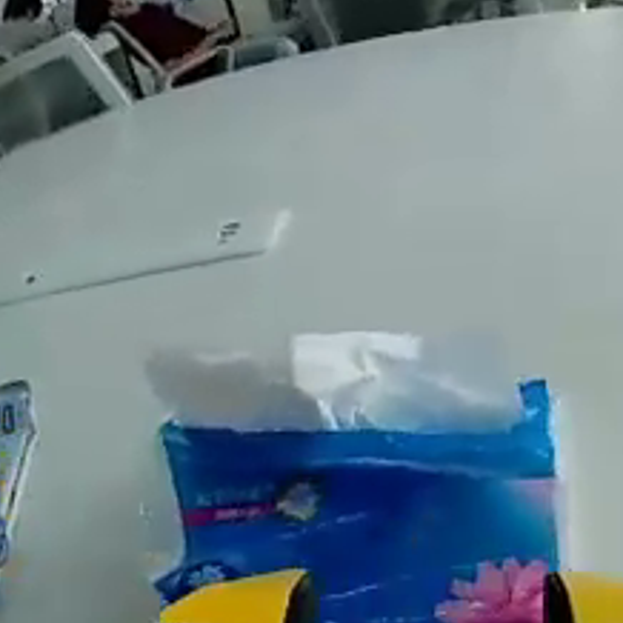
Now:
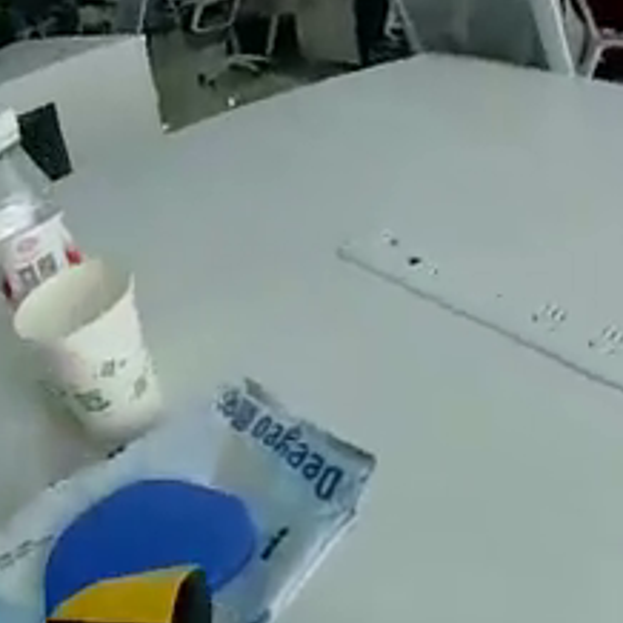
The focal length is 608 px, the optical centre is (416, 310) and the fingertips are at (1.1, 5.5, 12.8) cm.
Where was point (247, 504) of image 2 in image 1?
out of view
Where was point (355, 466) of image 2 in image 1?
[16, 395]
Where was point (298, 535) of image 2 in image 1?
[3, 467]
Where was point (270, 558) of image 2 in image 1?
out of view
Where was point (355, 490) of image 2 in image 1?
[25, 411]
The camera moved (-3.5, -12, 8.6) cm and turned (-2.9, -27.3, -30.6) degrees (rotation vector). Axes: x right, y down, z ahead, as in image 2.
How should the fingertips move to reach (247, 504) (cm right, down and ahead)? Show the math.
Match in image 1: out of view, so can't triangulate
Depth ≈ 26.9 cm
Right of the camera ≈ -8.0 cm
Down from the camera ≈ 9.2 cm
Offset = (right, down, depth) - fingertips = (-8.0, 9.2, 26.9) - (1.1, 5.5, 12.8) = (-9.1, 3.7, 14.1) cm
Would closing now pinch that exact spot? no
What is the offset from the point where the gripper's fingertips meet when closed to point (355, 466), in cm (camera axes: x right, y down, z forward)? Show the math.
Match in image 1: (16, 395)
Lens distortion: too large to triangulate
Depth ≈ 27.0 cm
Right of the camera ≈ -2.8 cm
Down from the camera ≈ 7.1 cm
Offset = (right, down, depth) - fingertips = (-2.8, 7.1, 27.0) - (1.1, 5.5, 12.8) = (-3.9, 1.6, 14.2) cm
Would closing now pinch that exact spot? no
